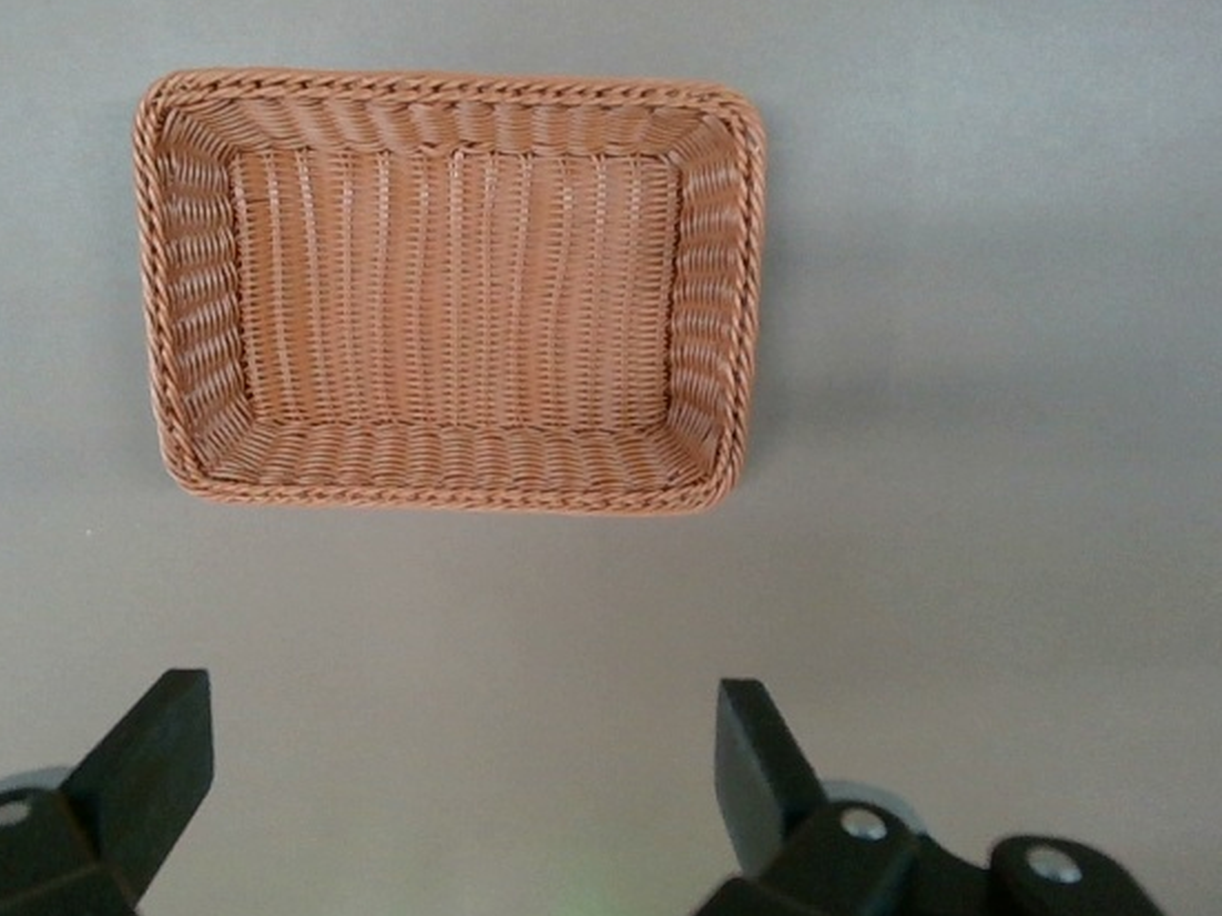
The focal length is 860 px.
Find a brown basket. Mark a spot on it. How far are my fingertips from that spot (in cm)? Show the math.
Where the fingertips would meet: at (465, 724), depth ≈ 16.4 cm
Brown basket: at (464, 291), depth ≈ 53.9 cm
Ahead = object depth − fingertip depth = 53.9 − 16.4 = 37.5 cm
Right of the fingertips ≈ -2.4 cm
Down from the fingertips ≈ -13.0 cm
Total distance = √(ahead² + right² + down²) = √(37.5² + (-2.4)² + (-13.0)²) = 39.8 cm
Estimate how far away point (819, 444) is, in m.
0.567
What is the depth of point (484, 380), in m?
0.553
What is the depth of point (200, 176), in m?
0.499
